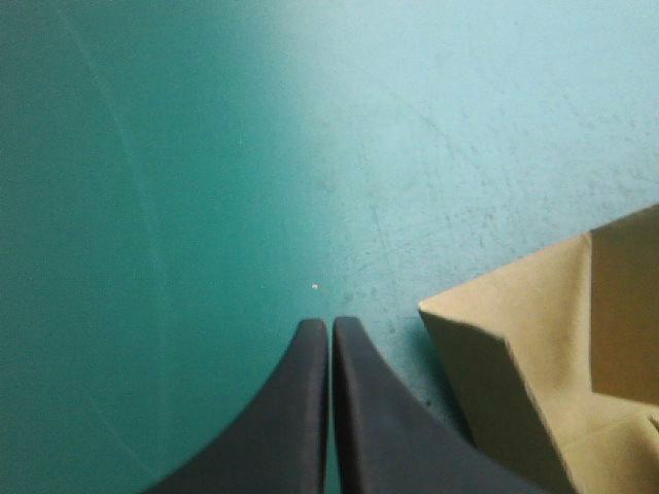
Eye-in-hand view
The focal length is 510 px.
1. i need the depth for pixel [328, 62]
It's about 39.2 cm away.
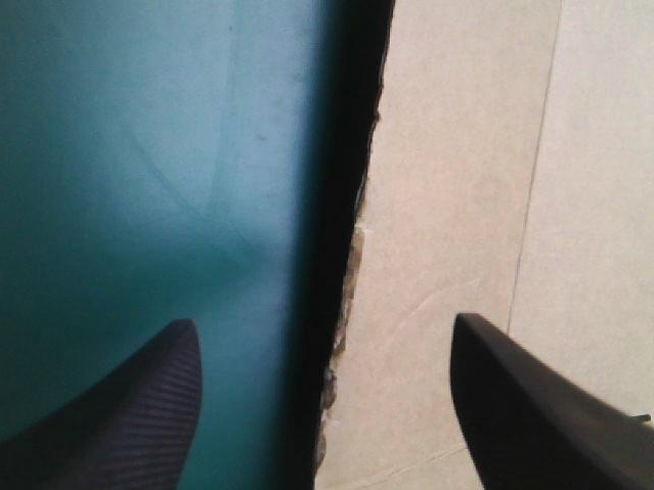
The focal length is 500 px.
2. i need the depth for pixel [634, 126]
It's about 25.3 cm away.
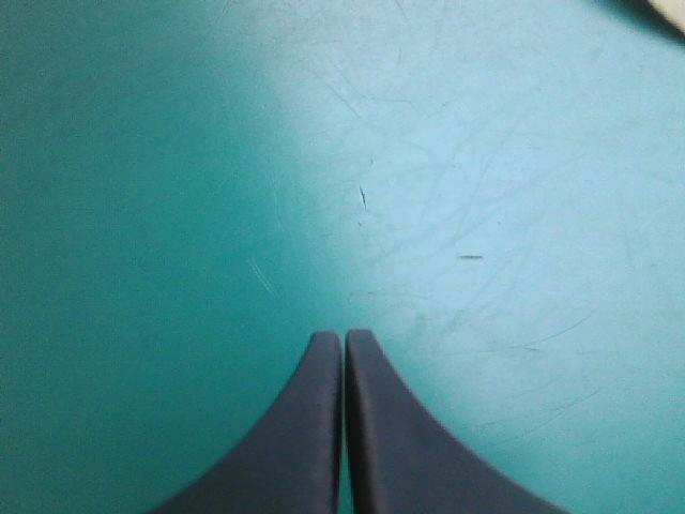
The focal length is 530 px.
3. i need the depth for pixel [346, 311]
It's about 20.5 cm away.
